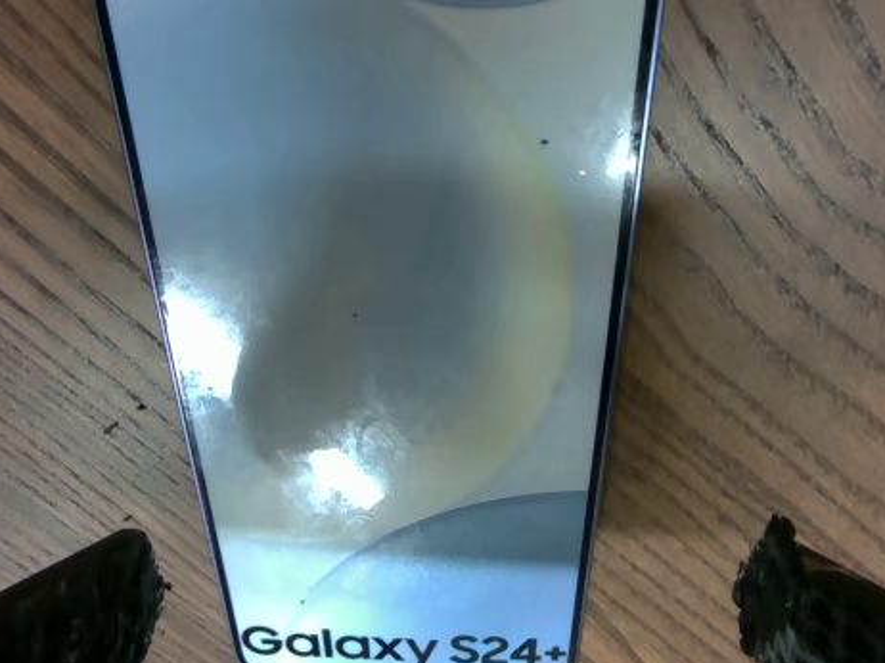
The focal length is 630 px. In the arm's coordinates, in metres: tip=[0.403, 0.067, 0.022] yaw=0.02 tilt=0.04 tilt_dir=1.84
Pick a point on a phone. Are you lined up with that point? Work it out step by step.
Phone: at (385, 144)
Spot straight below the gripper: (457, 485)
Gap right in the picture ≈ -0.011 m
Gap up in the picture ≈ 0.059 m
Picture right, in the arm's axes = (cos(yaw), sin(yaw)) = (cos(0.02), sin(0.02)) = (1.000, 0.020)
Picture up, in the arm's axes = (-sin(yaw), cos(yaw)) = (-0.020, 1.000)
Move = gap right × picture right + gap up × picture up = -0.011 × (1.000, 0.020) + 0.059 × (-0.020, 1.000) = (-0.012, 0.059) m
New position = tip + move = (0.403, 0.067) + (-0.012, 0.059) = (0.391, 0.126) m
Distance to move = √((-0.012)² + 0.059²) = 0.060 m
Lined up (within 0.02 m)? 0.060 ≥ 0.02, so no
